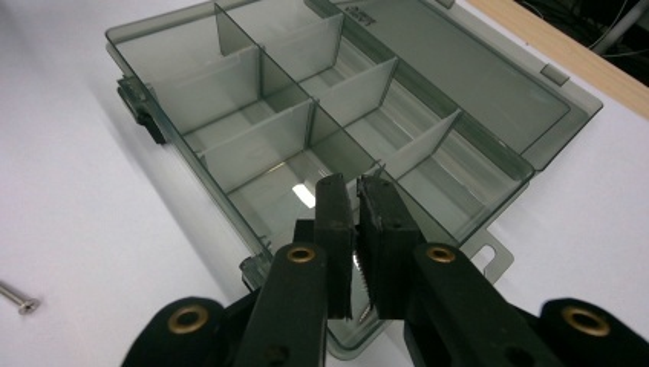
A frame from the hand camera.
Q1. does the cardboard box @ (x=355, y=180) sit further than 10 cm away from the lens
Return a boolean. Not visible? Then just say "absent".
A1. absent

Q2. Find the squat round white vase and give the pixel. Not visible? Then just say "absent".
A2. absent

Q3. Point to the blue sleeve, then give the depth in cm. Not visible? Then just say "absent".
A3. absent

